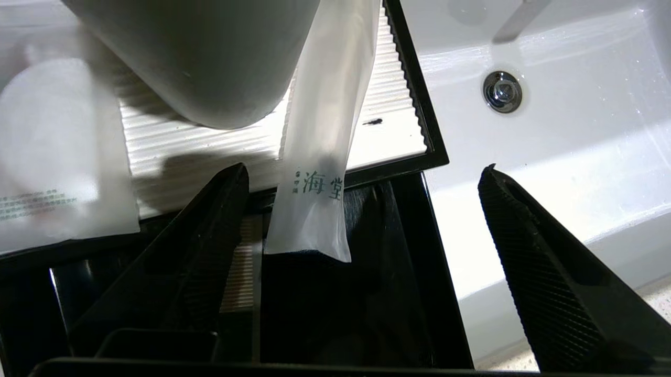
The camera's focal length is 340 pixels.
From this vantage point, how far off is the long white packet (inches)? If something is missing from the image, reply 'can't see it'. 5.5 inches.
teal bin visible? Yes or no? No.
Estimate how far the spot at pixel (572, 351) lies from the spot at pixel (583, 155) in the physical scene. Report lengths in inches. 18.3 inches.
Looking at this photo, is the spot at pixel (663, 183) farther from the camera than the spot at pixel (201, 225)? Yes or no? Yes.
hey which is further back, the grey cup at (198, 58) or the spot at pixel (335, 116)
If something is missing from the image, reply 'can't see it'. The spot at pixel (335, 116).
